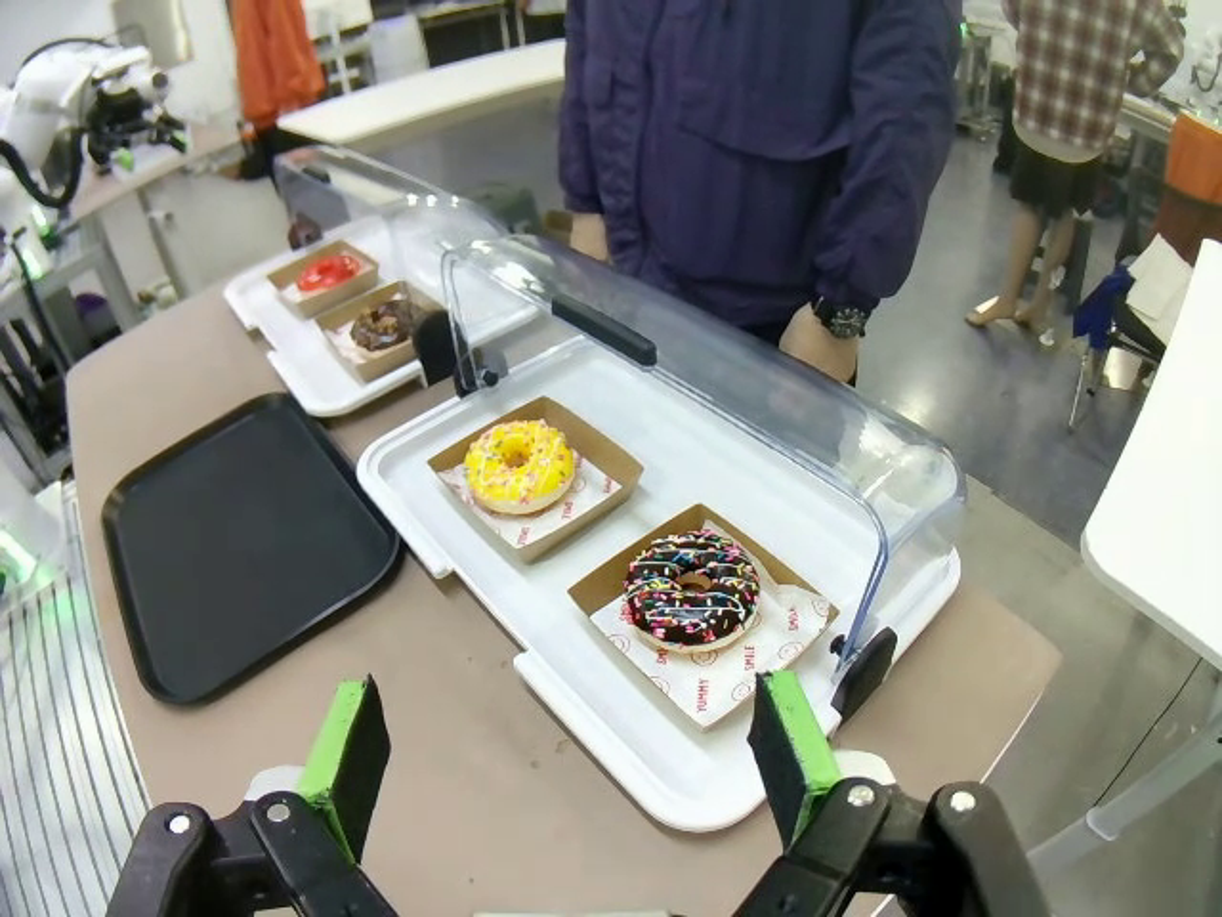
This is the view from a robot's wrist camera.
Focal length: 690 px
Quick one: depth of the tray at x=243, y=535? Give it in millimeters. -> approximately 576 millimeters
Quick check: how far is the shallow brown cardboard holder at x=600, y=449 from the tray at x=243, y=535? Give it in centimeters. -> approximately 34.1 centimeters
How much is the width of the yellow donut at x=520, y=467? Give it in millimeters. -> approximately 90 millimeters
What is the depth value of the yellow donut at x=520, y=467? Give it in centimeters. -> approximately 56.5 centimeters
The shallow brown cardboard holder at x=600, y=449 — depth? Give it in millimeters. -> approximately 590 millimeters
